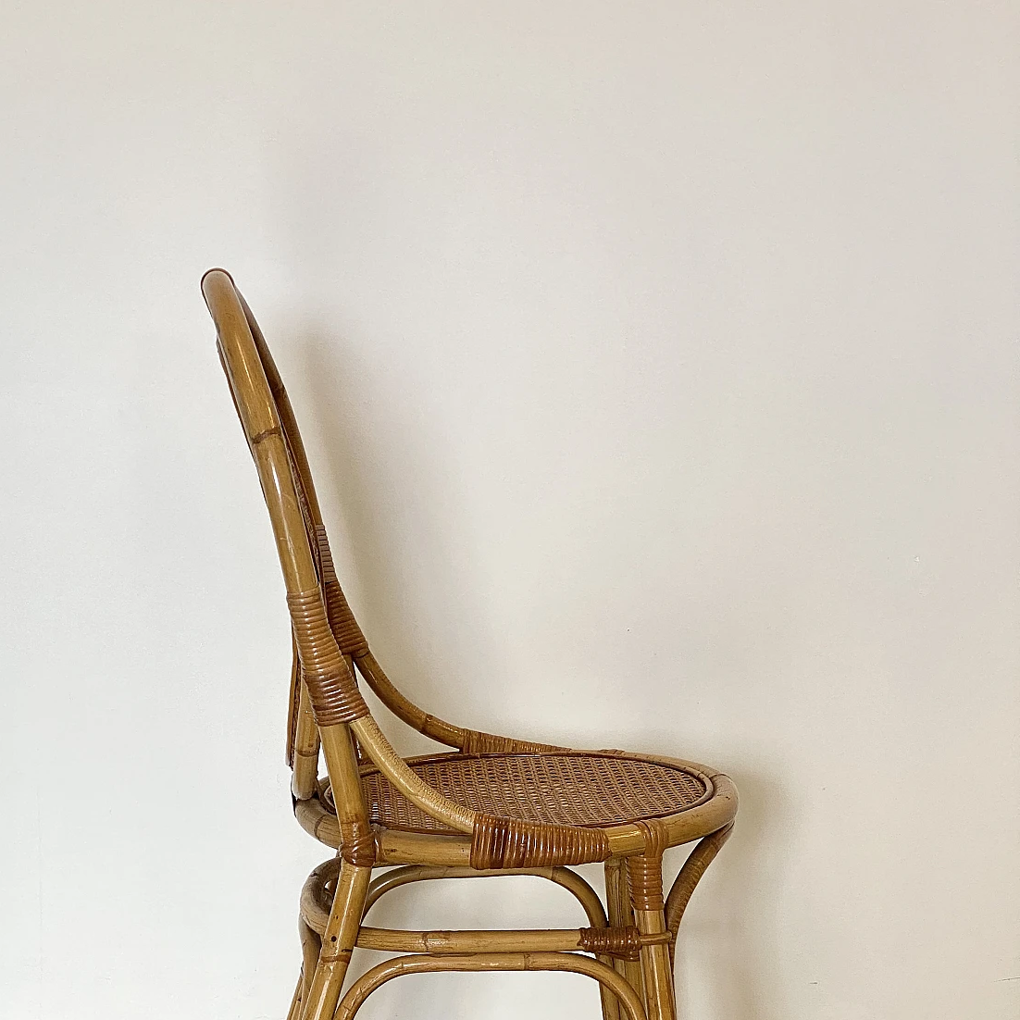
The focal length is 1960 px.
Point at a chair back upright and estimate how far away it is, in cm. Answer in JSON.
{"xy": [302, 574], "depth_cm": 170.4}
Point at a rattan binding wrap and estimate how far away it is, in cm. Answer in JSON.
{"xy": [534, 844], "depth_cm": 169.4}
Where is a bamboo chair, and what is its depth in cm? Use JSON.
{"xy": [454, 839], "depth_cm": 171.8}
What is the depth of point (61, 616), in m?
2.233
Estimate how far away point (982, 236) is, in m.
2.197
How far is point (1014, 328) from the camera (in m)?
2.212
